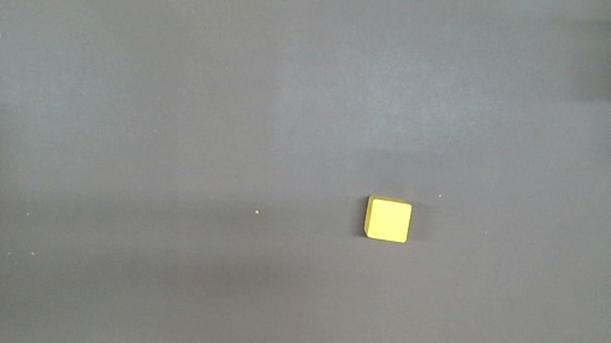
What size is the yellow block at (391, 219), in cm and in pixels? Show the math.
Actual size ≈ 5.6 cm
Edge pixels: (365, 215), (409, 222)
Size in the image = √((409 − 365)² + (222 − 215)²) = 45 px
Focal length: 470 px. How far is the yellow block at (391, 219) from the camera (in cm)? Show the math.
Depth = focal length × actual size ÷ size in the image = 470 × 5.6 ÷ 45 = 58.5 cm
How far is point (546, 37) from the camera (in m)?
0.604
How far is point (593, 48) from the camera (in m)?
0.606
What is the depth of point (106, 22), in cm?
60.2
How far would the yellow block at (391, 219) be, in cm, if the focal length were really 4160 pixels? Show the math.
Depth = focal length × actual size ÷ size in the image = 4160 × 5.6 ÷ 45 = 517.7 cm
